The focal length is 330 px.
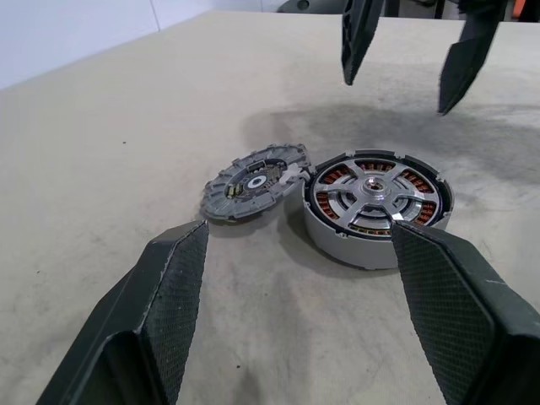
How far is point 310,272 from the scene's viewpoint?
19.9 centimetres

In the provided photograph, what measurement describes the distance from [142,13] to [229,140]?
0.580 m

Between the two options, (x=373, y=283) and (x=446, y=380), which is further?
(x=373, y=283)

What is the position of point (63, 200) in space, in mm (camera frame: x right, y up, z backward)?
(-176, 3, -276)

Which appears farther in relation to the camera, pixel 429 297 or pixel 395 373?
pixel 395 373

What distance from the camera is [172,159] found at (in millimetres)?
309

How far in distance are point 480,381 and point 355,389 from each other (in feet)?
0.324

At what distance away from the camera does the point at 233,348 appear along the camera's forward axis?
167 mm

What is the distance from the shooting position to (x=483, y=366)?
6.1 centimetres

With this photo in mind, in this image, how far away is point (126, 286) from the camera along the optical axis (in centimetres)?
6.6

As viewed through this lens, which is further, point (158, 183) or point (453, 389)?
point (158, 183)

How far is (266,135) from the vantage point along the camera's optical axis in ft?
1.066

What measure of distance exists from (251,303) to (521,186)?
0.209 m

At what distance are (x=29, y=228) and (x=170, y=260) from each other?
245 mm

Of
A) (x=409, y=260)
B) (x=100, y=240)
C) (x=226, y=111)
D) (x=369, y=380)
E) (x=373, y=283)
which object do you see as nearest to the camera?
(x=409, y=260)

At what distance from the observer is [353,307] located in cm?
17.9

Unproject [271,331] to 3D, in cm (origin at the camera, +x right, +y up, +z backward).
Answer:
(-0.1, -6.6, -17.2)

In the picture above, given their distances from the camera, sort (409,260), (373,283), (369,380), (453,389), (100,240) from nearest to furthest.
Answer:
(453,389) < (409,260) < (369,380) < (373,283) < (100,240)

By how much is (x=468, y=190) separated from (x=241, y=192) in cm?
16.4

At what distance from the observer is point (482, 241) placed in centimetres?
20.4

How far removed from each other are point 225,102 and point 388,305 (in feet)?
0.984

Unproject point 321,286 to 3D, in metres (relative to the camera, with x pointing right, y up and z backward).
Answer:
(0.027, -0.047, -0.190)

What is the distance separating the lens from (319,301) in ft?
0.602
